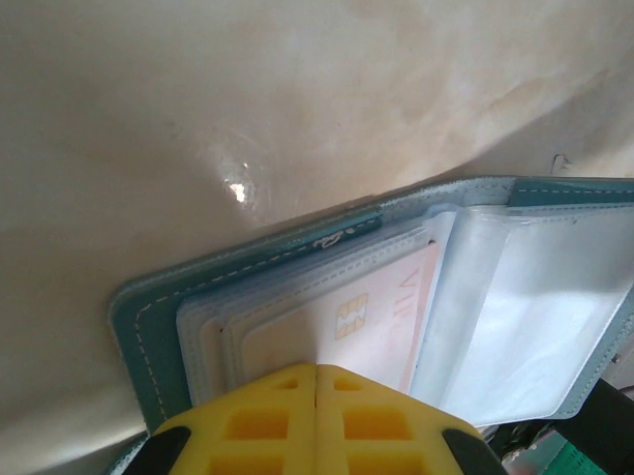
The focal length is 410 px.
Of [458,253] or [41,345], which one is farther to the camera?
[458,253]

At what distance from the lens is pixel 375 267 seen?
9.0cm

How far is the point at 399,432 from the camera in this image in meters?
0.071

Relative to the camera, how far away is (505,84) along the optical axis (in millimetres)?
99

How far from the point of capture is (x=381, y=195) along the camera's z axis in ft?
0.304

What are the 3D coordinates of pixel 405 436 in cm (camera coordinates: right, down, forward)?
(1.5, 3.3, 6.8)

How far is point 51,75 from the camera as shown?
1.85 inches

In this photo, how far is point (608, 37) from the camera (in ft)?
0.378

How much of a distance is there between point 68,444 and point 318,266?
2.32 inches

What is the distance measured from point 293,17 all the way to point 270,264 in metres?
0.043

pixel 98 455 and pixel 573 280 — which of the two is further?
pixel 573 280

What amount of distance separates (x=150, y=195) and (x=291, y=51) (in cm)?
3.1

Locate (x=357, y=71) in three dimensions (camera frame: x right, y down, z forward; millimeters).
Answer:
(7, -29, 72)

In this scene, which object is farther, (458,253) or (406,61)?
(458,253)

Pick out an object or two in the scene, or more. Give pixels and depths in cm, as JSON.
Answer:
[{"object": "pinkish-white credit card", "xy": [376, 310], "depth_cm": 9.8}]

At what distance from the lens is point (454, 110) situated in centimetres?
9.2

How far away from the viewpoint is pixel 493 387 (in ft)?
0.491

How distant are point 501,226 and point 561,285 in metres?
0.038
